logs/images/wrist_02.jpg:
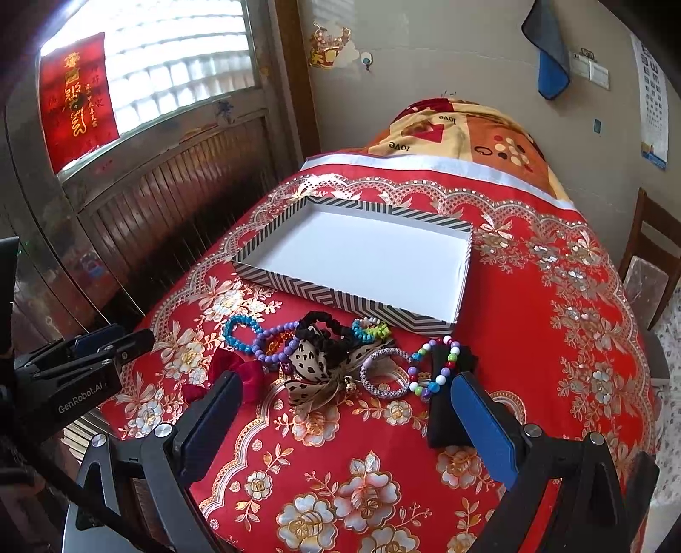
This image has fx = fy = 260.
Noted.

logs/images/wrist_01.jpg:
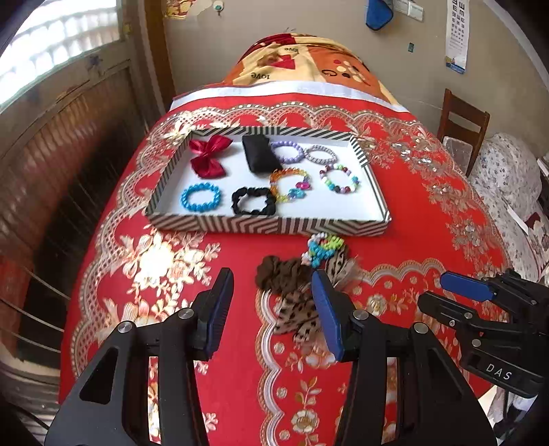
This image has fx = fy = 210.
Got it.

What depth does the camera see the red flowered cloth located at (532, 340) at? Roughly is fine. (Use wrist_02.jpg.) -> The distance between the lens and the red flowered cloth located at (532, 340) is 269 millimetres.
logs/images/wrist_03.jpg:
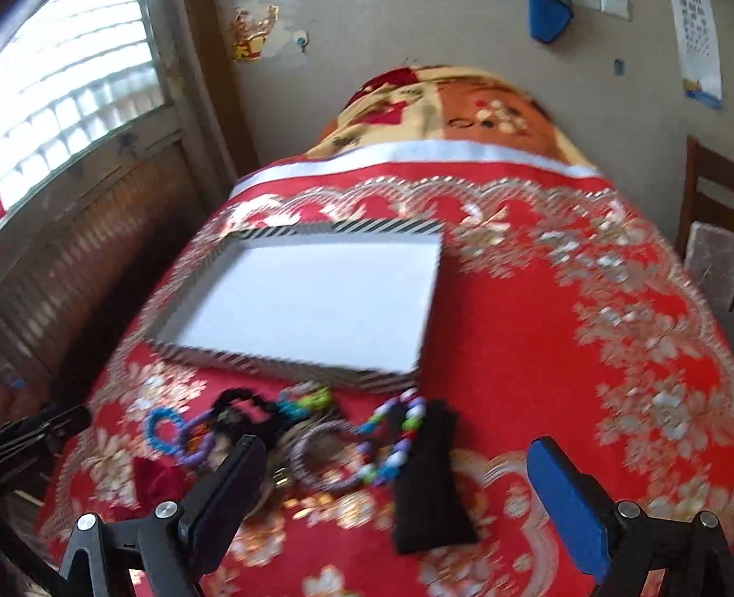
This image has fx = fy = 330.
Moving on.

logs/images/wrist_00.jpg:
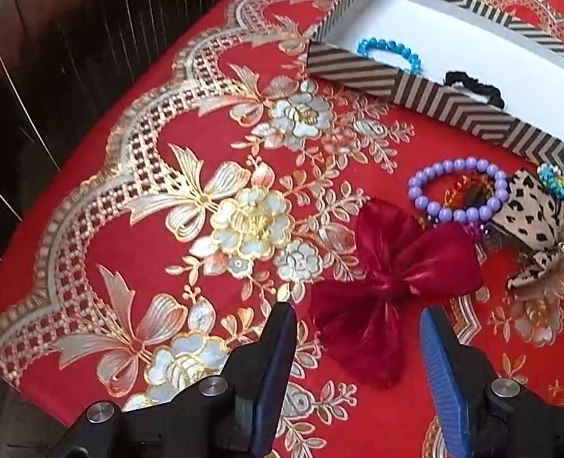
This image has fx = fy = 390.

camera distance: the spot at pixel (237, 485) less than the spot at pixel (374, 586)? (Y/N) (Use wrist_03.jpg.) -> Y
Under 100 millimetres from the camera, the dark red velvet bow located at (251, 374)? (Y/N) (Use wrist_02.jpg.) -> N
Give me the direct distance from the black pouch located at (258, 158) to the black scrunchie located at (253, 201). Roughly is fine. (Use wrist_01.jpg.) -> As the crow flies, the black pouch located at (258, 158) to the black scrunchie located at (253, 201) is 75 millimetres.
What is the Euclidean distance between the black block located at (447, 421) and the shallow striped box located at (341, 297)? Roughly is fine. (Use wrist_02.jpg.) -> The vector from the black block located at (447, 421) to the shallow striped box located at (341, 297) has a length of 183 millimetres.
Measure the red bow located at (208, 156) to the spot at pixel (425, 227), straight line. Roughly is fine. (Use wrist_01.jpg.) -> The estimated distance from the spot at pixel (425, 227) to the red bow located at (208, 156) is 396 millimetres.
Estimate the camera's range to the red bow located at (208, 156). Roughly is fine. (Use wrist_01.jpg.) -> The range from the camera to the red bow located at (208, 156) is 350 millimetres.
